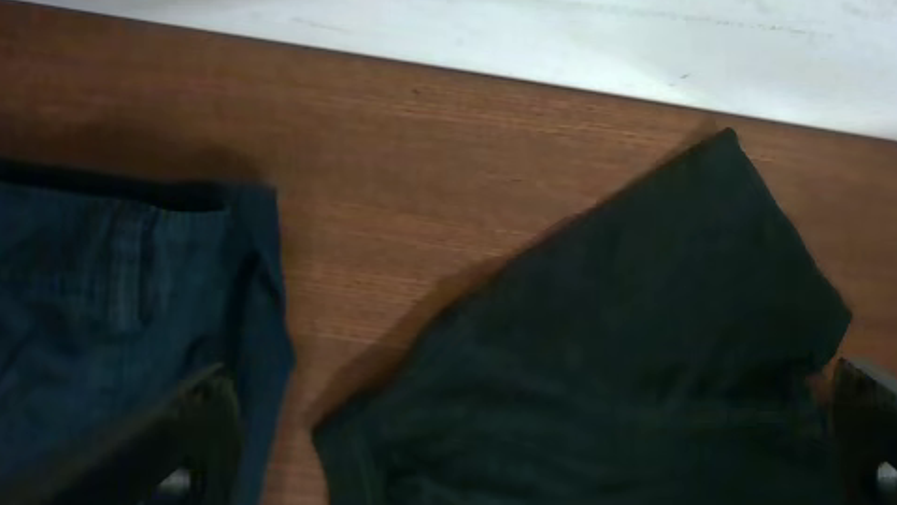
[request] If we only count the gripper's forward direction, how far is the black fabric seen at (597, 391) from the fingertips?
[reply] 0.155 meters
[request] Right or left: which way to slide the gripper toward the black fabric seen at (597, 391)?
[reply] right
